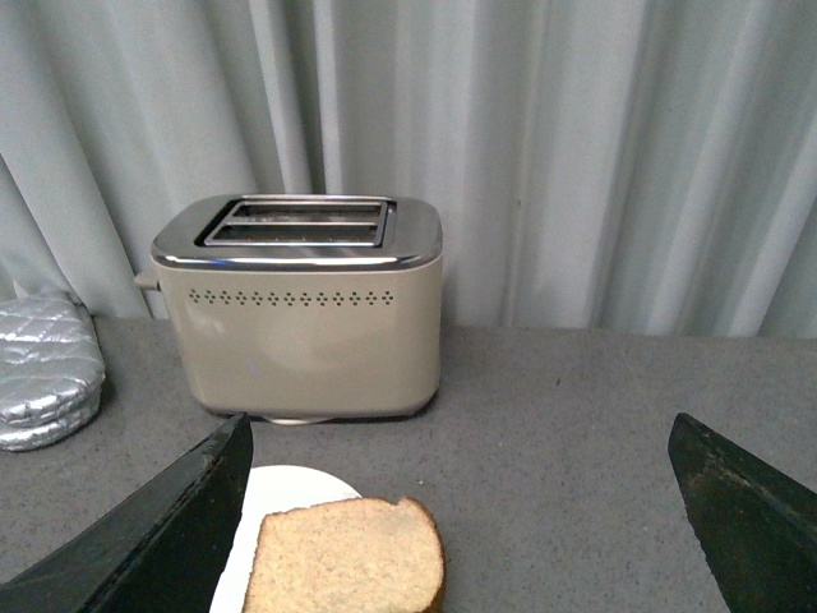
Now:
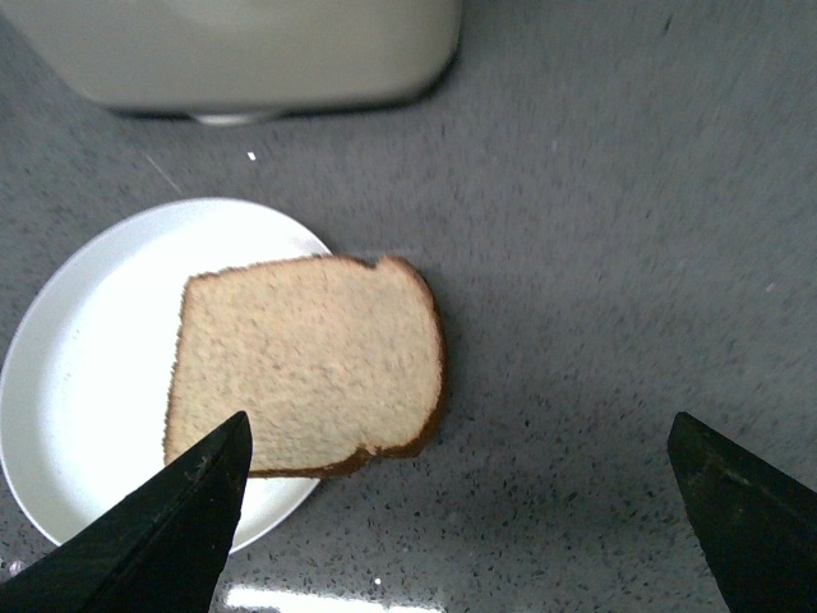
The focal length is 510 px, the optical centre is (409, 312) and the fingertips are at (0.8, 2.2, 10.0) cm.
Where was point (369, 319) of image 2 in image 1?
[394, 535]
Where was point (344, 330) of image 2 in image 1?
[377, 543]
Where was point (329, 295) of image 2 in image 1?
[367, 522]
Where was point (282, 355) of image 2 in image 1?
[333, 562]
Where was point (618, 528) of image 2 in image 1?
out of view
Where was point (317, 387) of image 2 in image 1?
[359, 580]
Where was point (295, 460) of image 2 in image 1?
out of view
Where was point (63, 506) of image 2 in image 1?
out of view
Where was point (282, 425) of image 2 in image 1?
[333, 608]
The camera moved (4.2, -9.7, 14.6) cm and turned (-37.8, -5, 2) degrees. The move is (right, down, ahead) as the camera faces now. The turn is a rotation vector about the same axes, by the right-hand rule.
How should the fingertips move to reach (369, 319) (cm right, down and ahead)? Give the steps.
Match in image 1: (394, 535)
Lens distortion: small
With the camera's turn undone = (394, 535) rotated by (37.8, 5, -2) degrees = (441, 183)
Shift in y = 183 - 319 = -136 px
Pixels from centre = 183 - 312 = -129 px
Depth = (focal length * move down - pixels from centre * move ahead) / shift = (510 * (-9.7) - (-129) * 14.6) / (-136) = (-4947 - (-1883.4)) / (-136) = -3063.6 / (-136) = 22.5 cm
Right of the camera = (x - centre x) * depth / focal length = (369 - 409) * 22.5 / 510 = -1.8 cm
Down from the camera = (y - centre y) * depth / focal length = (319 - 312) * 22.5 / 510 = 0.3 cm
From the fingertips = (right, down, depth) - fingertips = (-1.8, 0.3, 22.5) - (0.8, 2.2, 10.0) = (-2.6, -1.9, 12.5) cm
Between the fingers? no
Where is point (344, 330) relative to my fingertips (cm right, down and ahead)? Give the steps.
Match in image 1: (377, 543)
Lens distortion: small
With the camera's turn undone = (377, 543) rotated by (37.8, 5, -2) degrees = (426, 190)
Shift in y = 190 - 330 = -140 px
Pixels from centre = 190 - 312 = -122 px
Depth = (focal length * move down - pixels from centre * move ahead) / shift = (510 * (-9.7) - (-122) * 14.6) / (-140) = (-4947 - (-1781.2)) / (-140) = -3165.8 / (-140) = 22.6 cm
Right of the camera = (x - centre x) * depth / focal length = (344 - 409) * 22.6 / 510 = -2.9 cm
Down from the camera = (y - centre y) * depth / focal length = (330 - 312) * 22.6 / 510 = 0.8 cm
From the fingertips = (right, down, depth) - fingertips = (-2.9, 0.8, 22.6) - (0.8, 2.2, 10.0) = (-3.7, -1.4, 12.6) cm
Between the fingers? no
